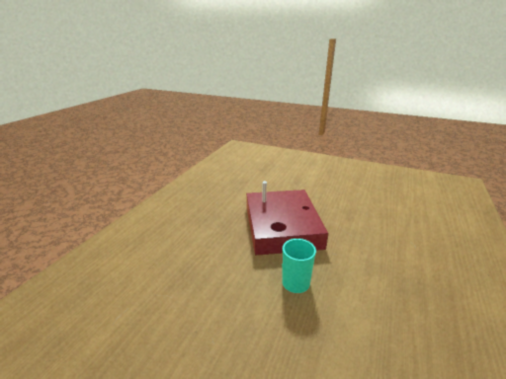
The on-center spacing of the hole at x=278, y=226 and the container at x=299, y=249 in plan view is 0.070 meters.
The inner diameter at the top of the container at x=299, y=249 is 0.032 meters.
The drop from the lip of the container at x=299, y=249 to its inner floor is 0.046 meters.
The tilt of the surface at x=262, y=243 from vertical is 2 deg.
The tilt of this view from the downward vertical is 60 deg.
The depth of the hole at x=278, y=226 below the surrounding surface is 0.014 meters.
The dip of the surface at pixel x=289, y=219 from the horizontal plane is 1 deg.
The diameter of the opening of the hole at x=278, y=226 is 0.021 meters.
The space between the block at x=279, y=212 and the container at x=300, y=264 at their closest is 0.033 meters.
